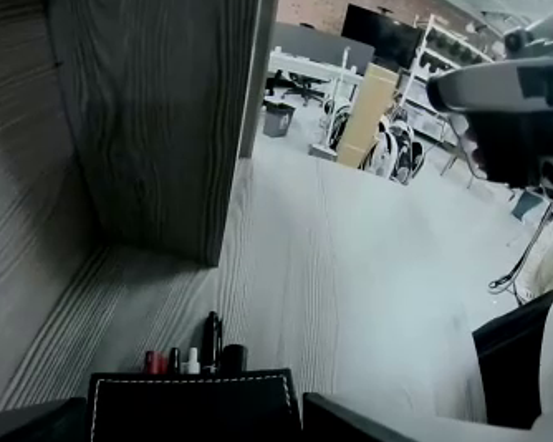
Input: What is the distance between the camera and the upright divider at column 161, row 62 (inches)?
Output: Looking through the camera, the upright divider at column 161, row 62 is about 5.1 in away.
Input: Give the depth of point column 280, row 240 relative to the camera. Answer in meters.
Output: From the viewpoint of this photo, point column 280, row 240 is 0.295 m away.
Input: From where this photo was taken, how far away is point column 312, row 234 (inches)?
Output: The z-distance from the camera to point column 312, row 234 is 12.7 in.
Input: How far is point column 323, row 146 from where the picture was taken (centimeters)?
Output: Point column 323, row 146 appears at a camera distance of 251.4 cm.
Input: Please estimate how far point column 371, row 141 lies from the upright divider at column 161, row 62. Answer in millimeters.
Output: In the real scene, point column 371, row 141 and the upright divider at column 161, row 62 are separated by 2342 mm, point to point.
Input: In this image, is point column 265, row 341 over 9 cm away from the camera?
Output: yes
